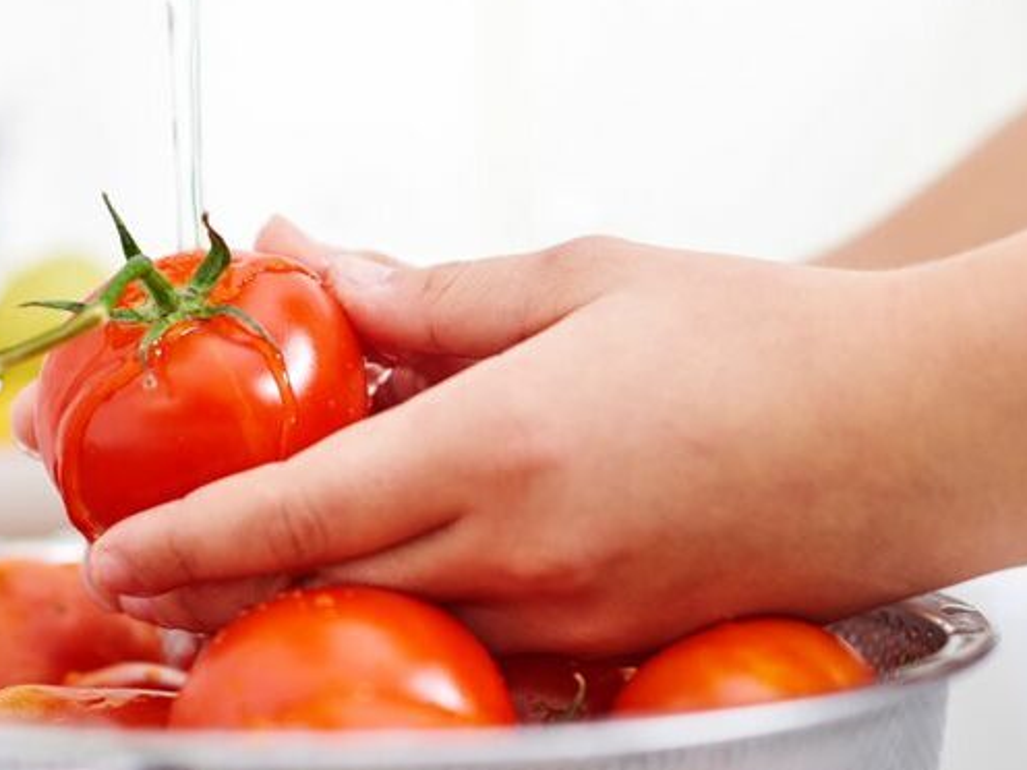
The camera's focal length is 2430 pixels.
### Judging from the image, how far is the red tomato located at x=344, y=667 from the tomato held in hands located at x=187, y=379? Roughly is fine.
The distance of the red tomato located at x=344, y=667 from the tomato held in hands located at x=187, y=379 is about 0.09 m.

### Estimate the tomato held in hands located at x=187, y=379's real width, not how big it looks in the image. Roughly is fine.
To fit around the tomato held in hands located at x=187, y=379, the fingers should spread 0.07 m.

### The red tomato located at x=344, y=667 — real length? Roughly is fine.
Based on the photo, the length of the red tomato located at x=344, y=667 is estimated at 0.07 m.

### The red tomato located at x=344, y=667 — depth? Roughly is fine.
Looking through the camera, the red tomato located at x=344, y=667 is about 0.53 m away.

